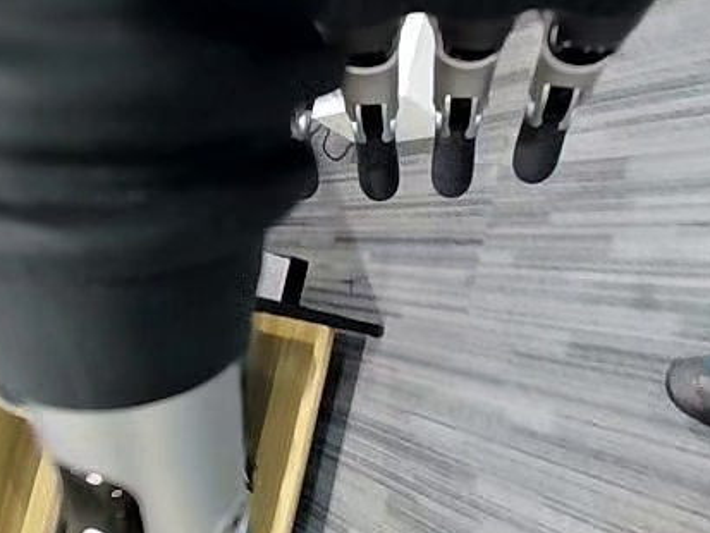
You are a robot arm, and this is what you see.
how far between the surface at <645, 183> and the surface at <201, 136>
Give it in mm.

Looks like 746 mm.

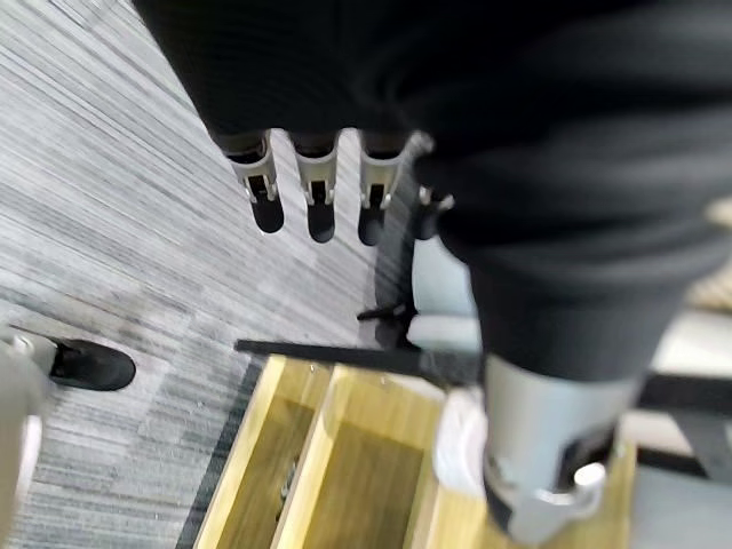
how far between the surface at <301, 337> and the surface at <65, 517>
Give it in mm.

Looks like 444 mm.

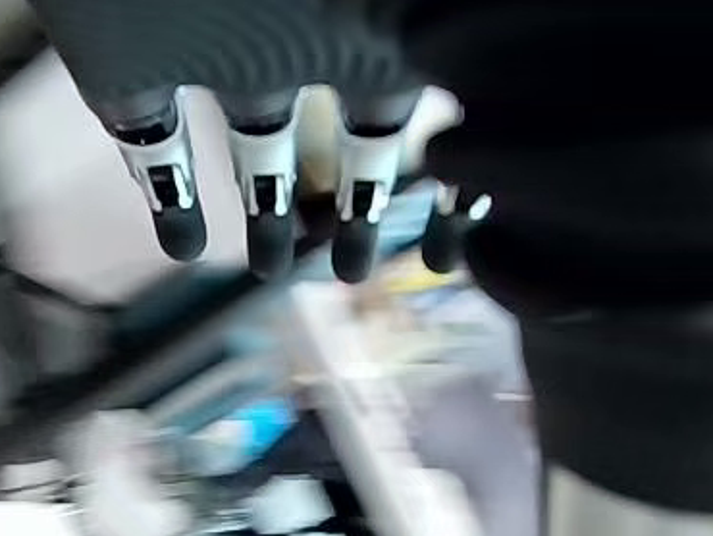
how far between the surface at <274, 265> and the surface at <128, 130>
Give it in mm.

Looks like 94 mm.

